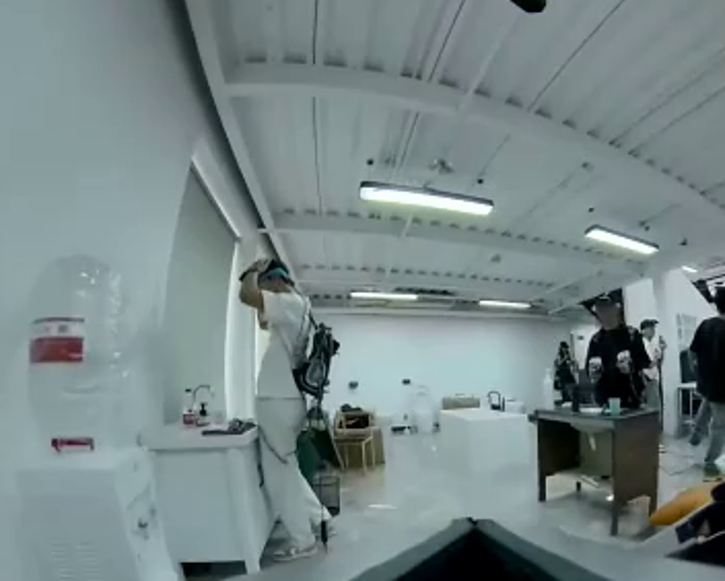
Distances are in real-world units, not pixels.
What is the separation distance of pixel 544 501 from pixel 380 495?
1.538m

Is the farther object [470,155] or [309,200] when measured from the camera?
[309,200]

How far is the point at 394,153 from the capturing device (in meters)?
3.027

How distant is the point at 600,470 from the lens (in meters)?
1.570

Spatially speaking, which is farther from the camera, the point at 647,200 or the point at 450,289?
the point at 450,289

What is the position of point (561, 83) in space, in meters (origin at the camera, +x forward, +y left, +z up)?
(1.883, -1.304, 1.637)

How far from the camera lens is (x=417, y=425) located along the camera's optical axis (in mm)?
5093

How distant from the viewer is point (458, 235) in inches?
167.25

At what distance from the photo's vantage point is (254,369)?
3782mm

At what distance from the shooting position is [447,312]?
557.6 centimetres

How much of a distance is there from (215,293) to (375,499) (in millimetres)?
2567

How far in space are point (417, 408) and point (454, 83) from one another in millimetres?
4729

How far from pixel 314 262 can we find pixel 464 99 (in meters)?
4.070

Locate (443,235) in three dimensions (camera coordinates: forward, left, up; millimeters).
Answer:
(4233, -1071, 772)

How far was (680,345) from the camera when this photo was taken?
3.517m

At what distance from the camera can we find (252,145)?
301.4 centimetres

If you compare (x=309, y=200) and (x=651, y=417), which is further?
(x=309, y=200)
